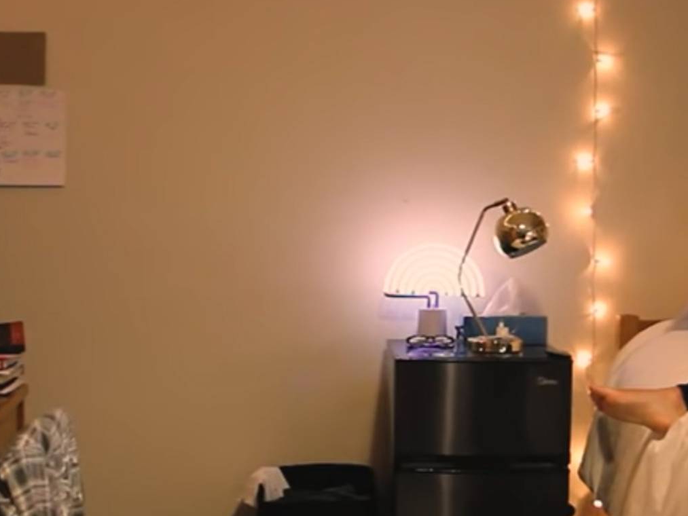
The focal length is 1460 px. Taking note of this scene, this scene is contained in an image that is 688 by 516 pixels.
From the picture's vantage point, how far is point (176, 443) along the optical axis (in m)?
3.94

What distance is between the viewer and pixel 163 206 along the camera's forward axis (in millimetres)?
3895

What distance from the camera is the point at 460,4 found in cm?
391

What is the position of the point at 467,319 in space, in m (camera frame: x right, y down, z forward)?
(0.32, 0.16, 3.81)

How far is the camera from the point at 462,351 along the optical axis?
11.7 ft

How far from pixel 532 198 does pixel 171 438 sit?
117 centimetres

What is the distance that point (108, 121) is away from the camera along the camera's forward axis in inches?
152

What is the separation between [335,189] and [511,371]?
0.78m

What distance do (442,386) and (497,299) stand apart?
59 centimetres

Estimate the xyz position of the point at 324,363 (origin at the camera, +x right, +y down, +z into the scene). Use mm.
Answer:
(-53, 286, 3933)

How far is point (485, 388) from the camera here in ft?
11.2

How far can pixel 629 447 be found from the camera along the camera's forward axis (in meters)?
3.43

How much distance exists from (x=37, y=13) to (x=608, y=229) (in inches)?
64.2

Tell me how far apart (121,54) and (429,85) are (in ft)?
2.68

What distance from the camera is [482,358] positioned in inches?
135

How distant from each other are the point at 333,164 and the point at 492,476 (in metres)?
0.99

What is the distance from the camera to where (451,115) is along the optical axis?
3919mm

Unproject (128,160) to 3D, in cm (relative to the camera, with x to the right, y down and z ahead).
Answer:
(-57, -26, 388)
